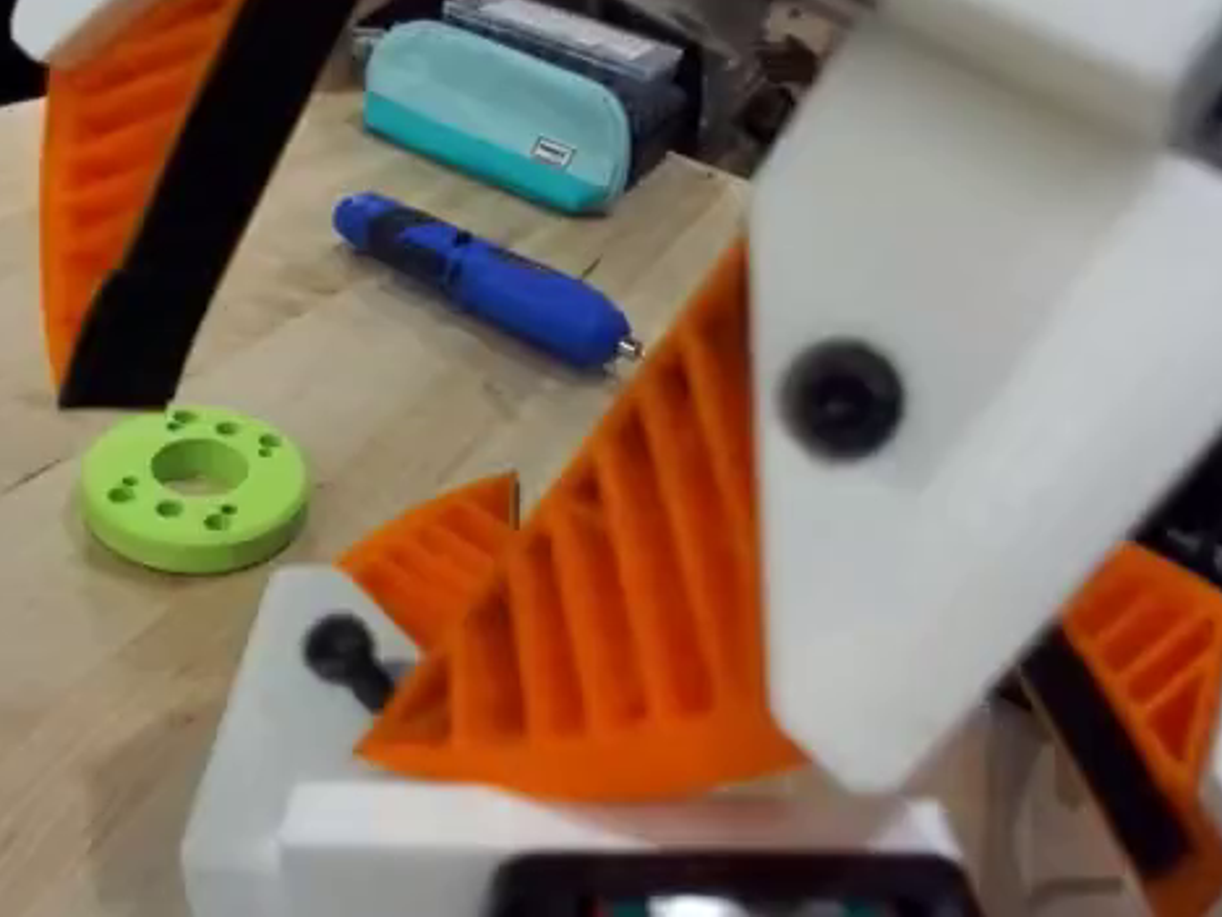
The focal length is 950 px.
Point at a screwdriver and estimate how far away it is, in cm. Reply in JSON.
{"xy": [479, 259], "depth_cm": 55.6}
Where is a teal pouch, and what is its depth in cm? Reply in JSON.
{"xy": [497, 108], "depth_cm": 73.2}
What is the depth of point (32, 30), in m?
0.17
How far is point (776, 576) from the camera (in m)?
0.10
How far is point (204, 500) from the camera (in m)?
0.37
